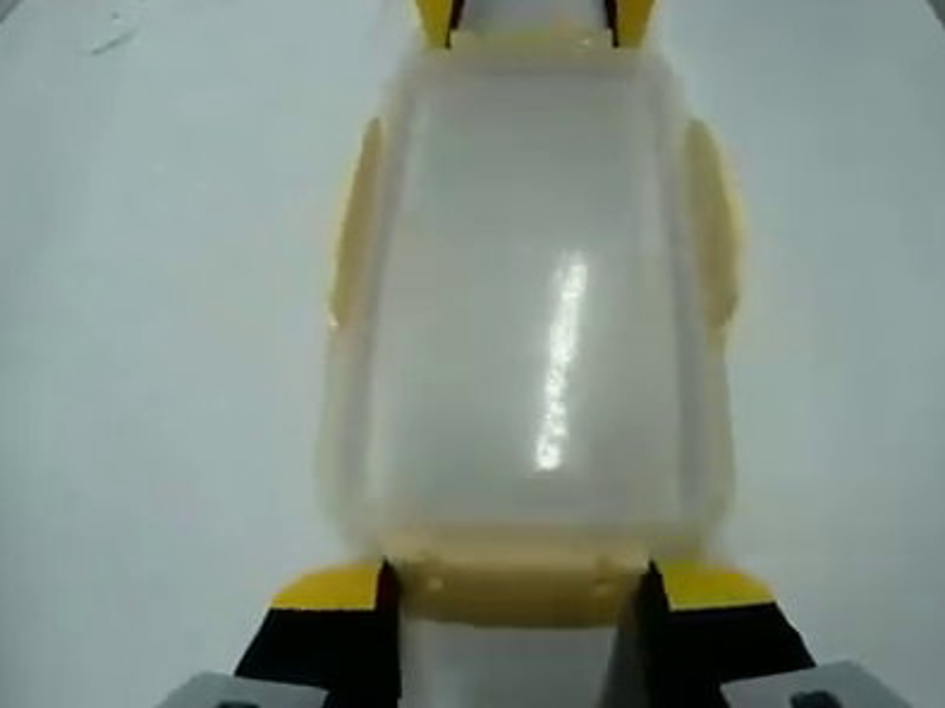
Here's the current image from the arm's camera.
Depth reading at the container?
Answer:
13.7 centimeters
I need the width of the container.
Answer:
11.9 centimeters
